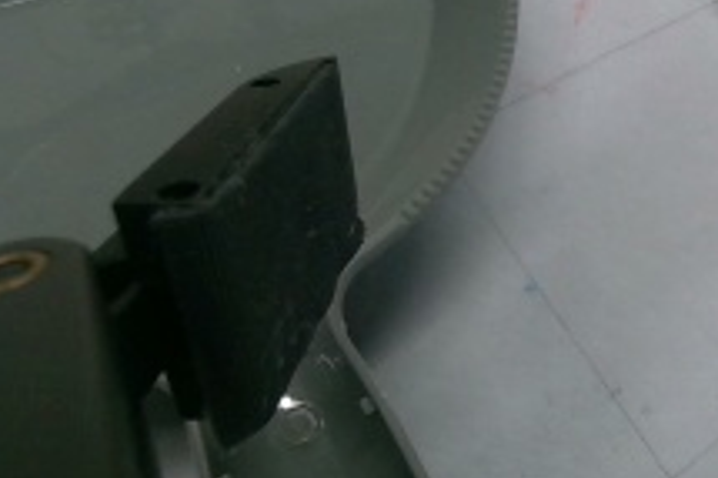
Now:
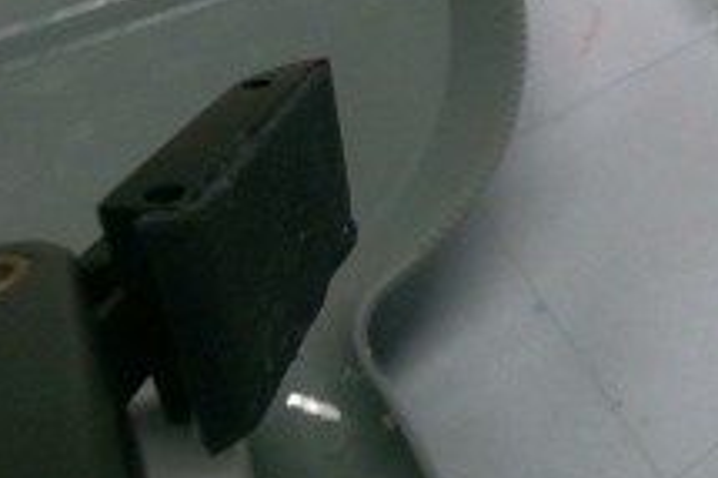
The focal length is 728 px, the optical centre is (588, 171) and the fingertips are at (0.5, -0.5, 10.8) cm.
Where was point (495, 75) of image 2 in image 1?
[482, 44]
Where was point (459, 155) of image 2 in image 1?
[442, 123]
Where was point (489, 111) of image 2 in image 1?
[475, 76]
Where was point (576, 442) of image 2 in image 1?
[571, 434]
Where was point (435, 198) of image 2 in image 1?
[416, 168]
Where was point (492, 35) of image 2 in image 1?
[478, 4]
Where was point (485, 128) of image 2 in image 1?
[471, 93]
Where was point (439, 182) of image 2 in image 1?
[420, 151]
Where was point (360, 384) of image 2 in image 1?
[339, 368]
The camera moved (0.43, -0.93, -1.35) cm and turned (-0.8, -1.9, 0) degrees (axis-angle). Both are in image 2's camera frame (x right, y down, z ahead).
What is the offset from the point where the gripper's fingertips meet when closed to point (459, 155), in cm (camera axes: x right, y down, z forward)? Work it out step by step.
In image 1: (442, 123)
Lens distortion: small
With the camera's turn undone = (442, 123) rotated by (0.8, 1.9, 0) degrees = (467, 113)
Parallax in y = 113 - 155 = -42 px
Pixels from centre = 113 - 171 = -58 px
Depth = (focal length * move down - pixels from centre * move ahead) / parallax = (728 * (-0.93) - (-58) * (-1.35)) / (-42) = (-677.04 - 78.3) / (-42) = -755.34 / (-42) = 18.0 cm
Right of the camera = (x - centre x) * depth / focal length = (459 - 588) * 18.0 / 728 = -3.2 cm
Down from the camera = (y - centre y) * depth / focal length = (155 - 171) * 18.0 / 728 = -0.4 cm
From the fingertips = (right, down, depth) - fingertips = (-3.2, -0.4, 18.0) - (0.5, -0.5, 10.8) = (-3.7, 0.1, 7.2) cm
If I closed now, would that point be between the fingertips? no
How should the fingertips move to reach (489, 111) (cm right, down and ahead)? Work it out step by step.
In image 1: (475, 76)
Lens distortion: small
With the camera's turn undone = (475, 76) rotated by (0.8, 1.9, 0) degrees = (499, 66)
Parallax in y = 66 - 111 = -45 px
Pixels from centre = 66 - 171 = -105 px
Depth = (focal length * move down - pixels from centre * move ahead) / parallax = (728 * (-0.93) - (-105) * (-1.35)) / (-45) = (-677.04 - 141.75) / (-45) = -818.79 / (-45) = 18.2 cm
Right of the camera = (x - centre x) * depth / focal length = (489 - 588) * 18.2 / 728 = -2.5 cm
Down from the camera = (y - centre y) * depth / focal length = (111 - 171) * 18.2 / 728 = -1.5 cm
From the fingertips = (right, down, depth) - fingertips = (-2.5, -1.5, 18.2) - (0.5, -0.5, 10.8) = (-3.0, -1.0, 7.4) cm
If I closed now, would that point be between the fingertips? no
